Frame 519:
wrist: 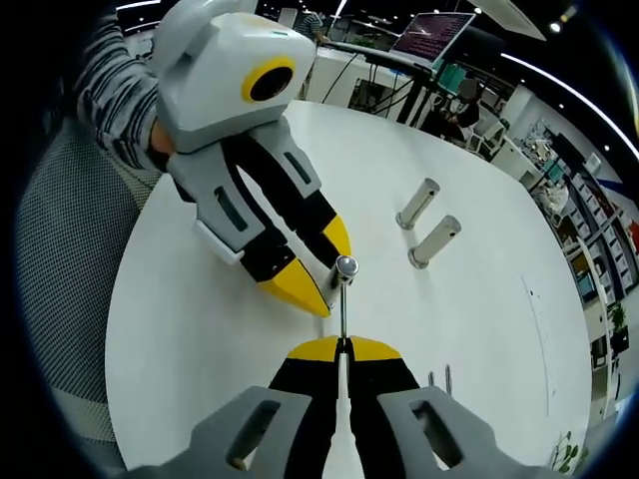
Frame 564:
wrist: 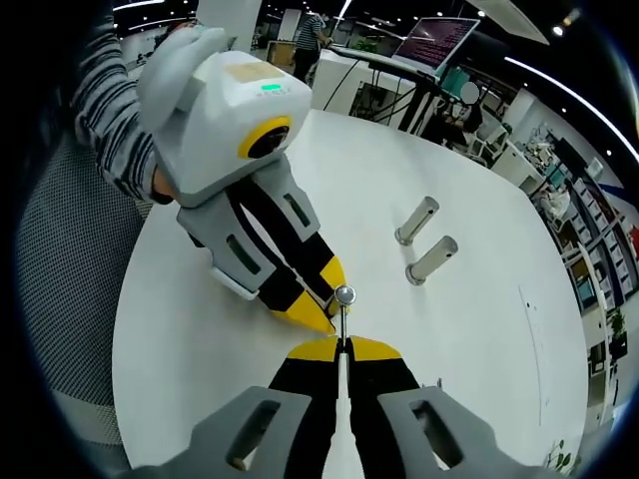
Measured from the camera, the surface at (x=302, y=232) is 139 mm away.
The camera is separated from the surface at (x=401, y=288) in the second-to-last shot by 190 mm.
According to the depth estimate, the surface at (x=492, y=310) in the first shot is 204 mm from the camera.
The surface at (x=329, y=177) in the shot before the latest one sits 256 mm from the camera.
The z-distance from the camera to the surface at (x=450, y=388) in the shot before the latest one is 140 mm.
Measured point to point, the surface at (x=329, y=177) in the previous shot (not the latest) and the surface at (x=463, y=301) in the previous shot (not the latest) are 220 mm apart.
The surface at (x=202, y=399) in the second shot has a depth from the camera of 105 mm.
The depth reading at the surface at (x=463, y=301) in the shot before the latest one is 200 mm.
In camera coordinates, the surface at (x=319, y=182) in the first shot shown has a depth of 137 mm.
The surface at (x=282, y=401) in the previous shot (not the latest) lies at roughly 49 mm from the camera.
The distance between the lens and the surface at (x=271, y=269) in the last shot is 120 mm.
